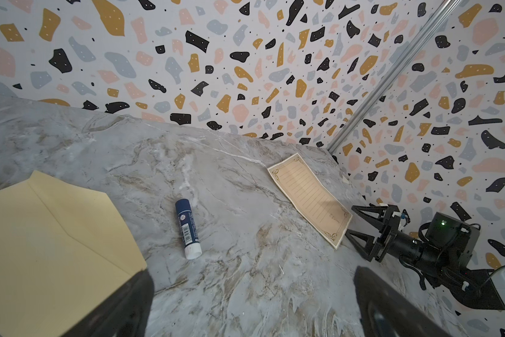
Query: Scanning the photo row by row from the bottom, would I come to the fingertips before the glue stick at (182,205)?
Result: Yes.
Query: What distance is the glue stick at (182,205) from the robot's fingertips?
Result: 30.1 centimeters.
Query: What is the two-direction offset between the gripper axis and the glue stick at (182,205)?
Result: Left by 12.5 centimeters, then down by 13.5 centimeters.
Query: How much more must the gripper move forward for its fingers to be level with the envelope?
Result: 13.3 centimeters.
